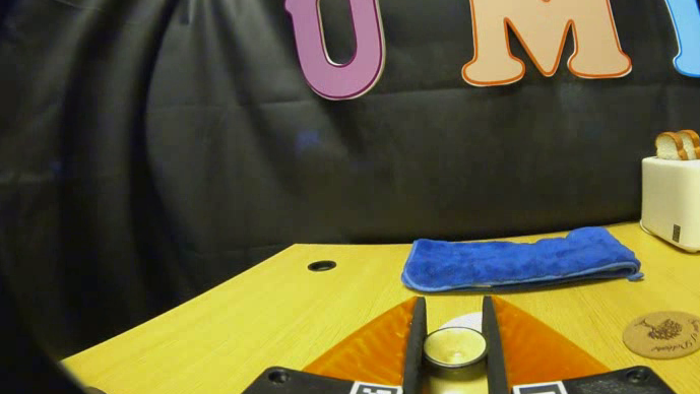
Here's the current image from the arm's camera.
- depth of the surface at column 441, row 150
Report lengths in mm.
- The surface at column 441, row 150 sits about 553 millimeters away.
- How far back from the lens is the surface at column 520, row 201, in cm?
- Roughly 52.8 centimeters from the viewpoint.
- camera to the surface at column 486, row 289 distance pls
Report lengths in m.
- Its depth is about 0.359 meters.
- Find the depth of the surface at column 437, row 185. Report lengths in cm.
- Estimated at 57.2 centimeters.
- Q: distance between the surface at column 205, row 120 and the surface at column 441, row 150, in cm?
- Around 50.8 centimeters, point to point.
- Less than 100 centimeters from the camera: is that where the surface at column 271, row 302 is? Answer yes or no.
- yes
